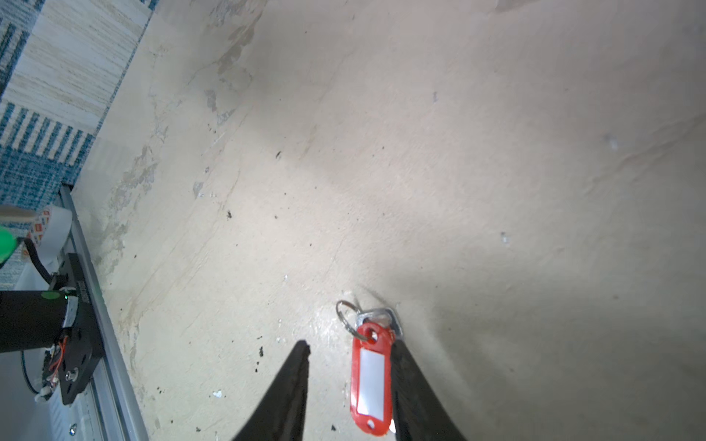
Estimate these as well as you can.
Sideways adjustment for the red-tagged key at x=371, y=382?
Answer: Roughly 11 mm to the right for the red-tagged key at x=371, y=382.
